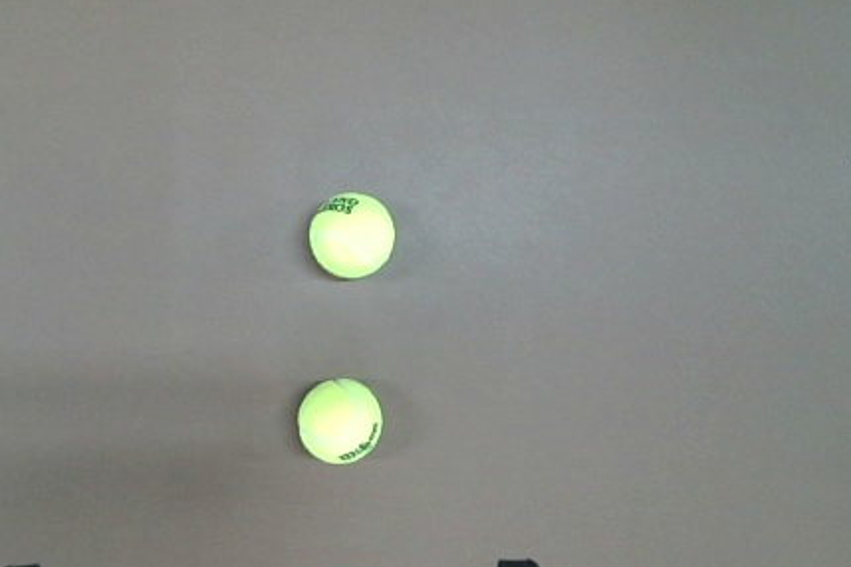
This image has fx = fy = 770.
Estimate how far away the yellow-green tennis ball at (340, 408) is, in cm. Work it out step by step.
True size ≈ 6.5 cm
Edge pixels: (340, 379), (340, 462)
Apparent size = 462 - 379 = 83 px
Depth = focal length · true size / apparent size = 770 · 6.5 / 83 = 60.3 cm
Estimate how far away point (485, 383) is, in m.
0.653
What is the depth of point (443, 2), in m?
0.639
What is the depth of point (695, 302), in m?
0.653
